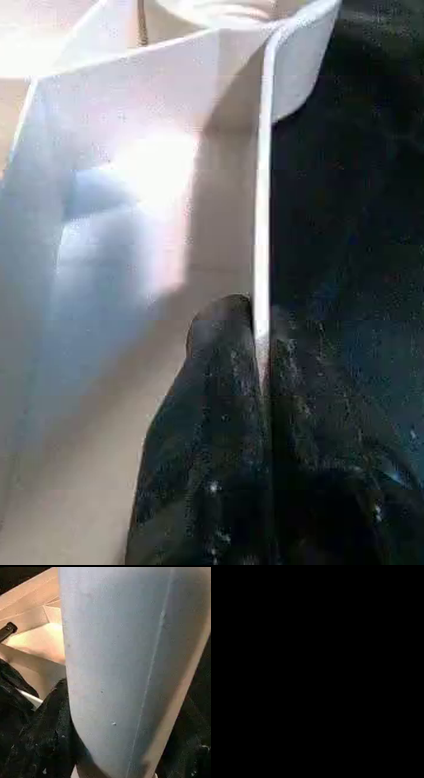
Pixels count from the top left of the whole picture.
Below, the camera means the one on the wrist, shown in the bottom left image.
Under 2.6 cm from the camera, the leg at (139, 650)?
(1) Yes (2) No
2
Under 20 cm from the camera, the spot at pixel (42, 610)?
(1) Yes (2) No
2
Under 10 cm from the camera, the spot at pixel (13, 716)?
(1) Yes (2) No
2
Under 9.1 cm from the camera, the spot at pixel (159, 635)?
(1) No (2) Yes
2
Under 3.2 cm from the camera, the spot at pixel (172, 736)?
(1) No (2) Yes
1
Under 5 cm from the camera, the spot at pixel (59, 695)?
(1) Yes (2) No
2
